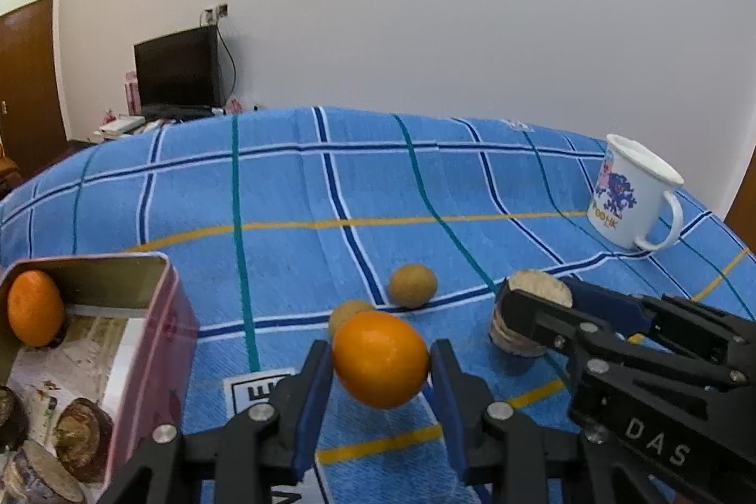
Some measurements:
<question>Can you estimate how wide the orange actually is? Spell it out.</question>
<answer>Thirty-four millimetres</answer>
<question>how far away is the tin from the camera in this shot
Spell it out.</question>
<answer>One hundred thirty-one millimetres</answer>
